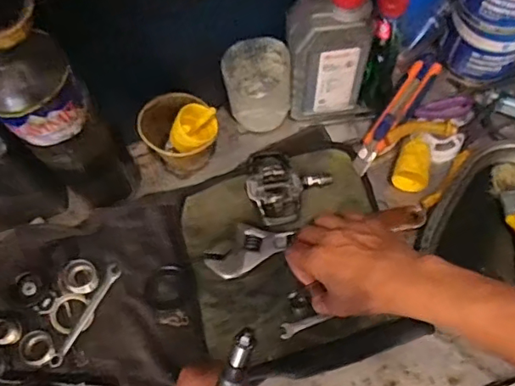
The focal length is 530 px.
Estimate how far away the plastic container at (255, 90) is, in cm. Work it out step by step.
Endpoints: (257, 37), (257, 133)
True size ≈ 10.7 cm
Size in pixels = 133 - 37 = 96 px
Depth = focal length × true size / size in pixels = 530 × 10.7 / 96 = 59.1 cm
